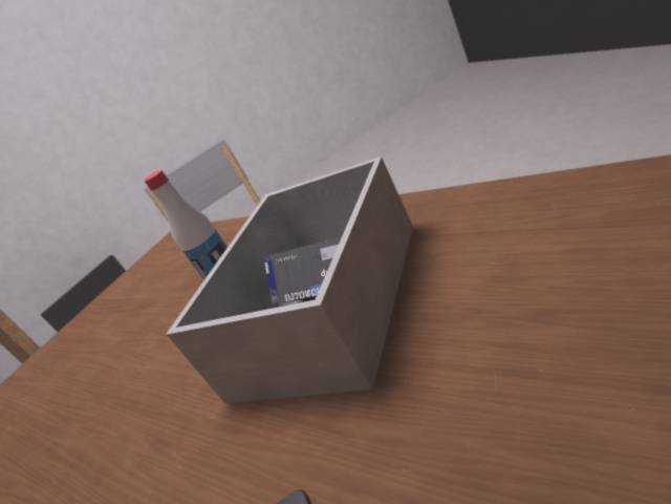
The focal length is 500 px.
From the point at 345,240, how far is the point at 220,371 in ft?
0.674

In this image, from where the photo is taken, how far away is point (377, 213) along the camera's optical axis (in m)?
0.624

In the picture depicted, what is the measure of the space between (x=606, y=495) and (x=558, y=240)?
297 millimetres

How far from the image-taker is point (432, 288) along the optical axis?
1.959ft

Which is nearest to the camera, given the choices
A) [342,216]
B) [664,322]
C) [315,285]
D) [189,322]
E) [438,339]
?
[664,322]

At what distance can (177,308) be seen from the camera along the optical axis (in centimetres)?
87.7

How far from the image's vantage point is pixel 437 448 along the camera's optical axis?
42.0cm

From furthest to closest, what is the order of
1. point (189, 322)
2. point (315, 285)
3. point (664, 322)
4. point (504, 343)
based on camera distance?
point (315, 285)
point (189, 322)
point (504, 343)
point (664, 322)

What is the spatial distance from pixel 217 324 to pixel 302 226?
0.301m

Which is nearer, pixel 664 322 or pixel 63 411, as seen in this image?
pixel 664 322

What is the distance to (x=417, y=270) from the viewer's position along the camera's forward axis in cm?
64.0

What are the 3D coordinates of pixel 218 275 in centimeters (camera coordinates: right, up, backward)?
(-14.8, -3.0, -62.7)

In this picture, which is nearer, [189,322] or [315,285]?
[189,322]

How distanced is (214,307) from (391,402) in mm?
252

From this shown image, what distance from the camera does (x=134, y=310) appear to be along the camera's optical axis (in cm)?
95.8

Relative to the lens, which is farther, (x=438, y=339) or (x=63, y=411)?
(x=63, y=411)

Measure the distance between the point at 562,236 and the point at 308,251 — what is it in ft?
0.978

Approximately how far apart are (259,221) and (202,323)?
239 millimetres

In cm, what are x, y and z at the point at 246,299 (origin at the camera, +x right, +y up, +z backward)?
(-11.9, -6.4, -66.5)

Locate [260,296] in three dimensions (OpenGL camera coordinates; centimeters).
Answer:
(-10.5, -6.2, -69.3)

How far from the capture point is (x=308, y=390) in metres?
0.539

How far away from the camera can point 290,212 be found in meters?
0.770

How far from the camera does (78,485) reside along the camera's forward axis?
23.66 inches
